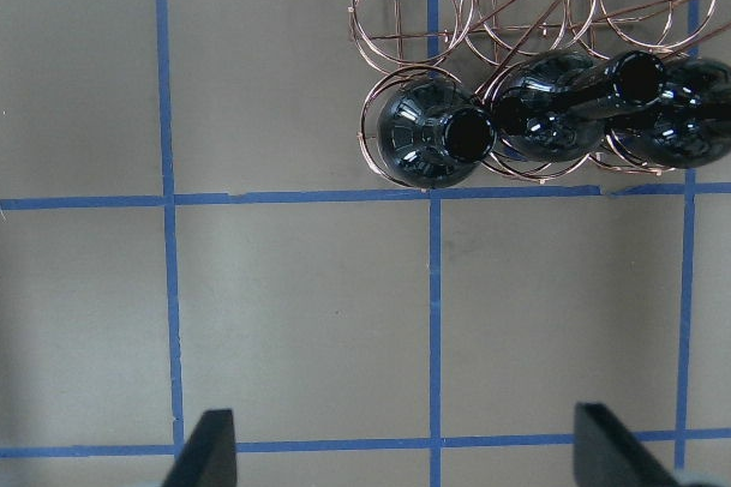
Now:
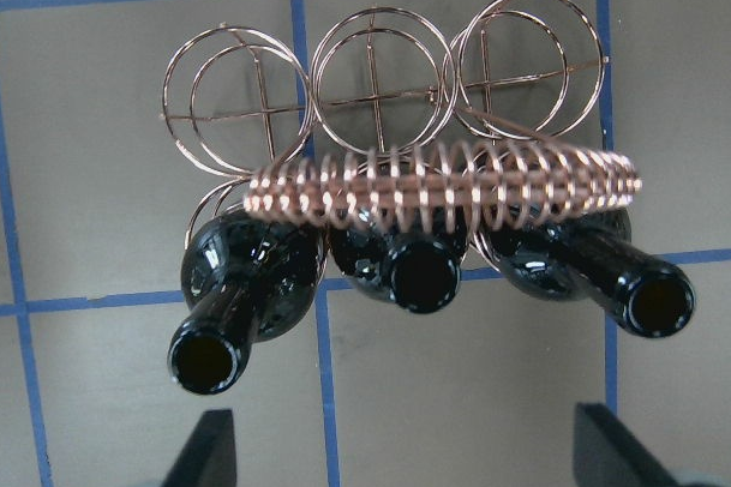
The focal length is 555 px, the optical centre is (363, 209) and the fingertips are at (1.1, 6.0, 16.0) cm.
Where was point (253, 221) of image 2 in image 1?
[437, 83]
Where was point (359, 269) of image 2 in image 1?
[529, 128]
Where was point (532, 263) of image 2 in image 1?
[667, 131]
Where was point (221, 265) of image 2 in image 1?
[420, 115]
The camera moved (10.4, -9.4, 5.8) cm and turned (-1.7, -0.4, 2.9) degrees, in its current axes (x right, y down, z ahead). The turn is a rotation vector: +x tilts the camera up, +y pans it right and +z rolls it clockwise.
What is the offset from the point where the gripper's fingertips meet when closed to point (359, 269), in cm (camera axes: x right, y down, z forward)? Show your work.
Match in image 1: (529, 128)
Lens distortion: small
Without the rotation = (529, 128) rotated by (1.7, 0.4, -2.9) degrees = (529, 102)
Parallax in x = 529 − 359 = 170 px
Pixels from centre = 529 − 363 = 166 px
Depth = (focal length × move right − pixels from centre × move ahead) ÷ parallax = (555 × 10.4 − 166 × 5.8) ÷ 170 = (5772 − 962.8) ÷ 170 = 4809.2 ÷ 170 = 28.3 cm
Right of the camera = (x − centre x) × depth ÷ focal length = (359 − 363) × 28.3 ÷ 555 = -0.2 cm
Down from the camera = (y − centre y) × depth ÷ focal length = (269 − 209) × 28.3 ÷ 555 = 3.1 cm
Offset = (right, down, depth) − fingertips = (-0.2, 3.1, 28.3) − (1.1, 6.0, 16.0) = (-1.3, -2.9, 12.3) cm
Is that point where the fingertips would close? no
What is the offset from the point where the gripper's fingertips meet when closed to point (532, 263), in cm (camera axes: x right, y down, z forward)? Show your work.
Match in image 1: (667, 131)
Lens distortion: small
Without the rotation = (667, 131) rotated by (1.7, 0.4, -2.9) degrees = (669, 98)
Parallax in y = 98 − 263 = -165 px
Pixels from centre = 98 − 209 = -111 px
Depth = (focal length × move down − pixels from centre × move ahead) ÷ parallax = (555 × (-9.4) − (-111) × 5.8) ÷ (-165) = (-5217 − (-643.8)) ÷ (-165) = -4573.2 ÷ (-165) = 27.7 cm
Right of the camera = (x − centre x) × depth ÷ focal length = (532 − 363) × 27.7 ÷ 555 = 8.4 cm
Down from the camera = (y − centre y) × depth ÷ focal length = (263 − 209) × 27.7 ÷ 555 = 2.7 cm
Offset = (right, down, depth) − fingertips = (8.4, 2.7, 27.7) − (1.1, 6.0, 16.0) = (7.3, -3.3, 11.7) cm
Is that point where the fingertips would close? no
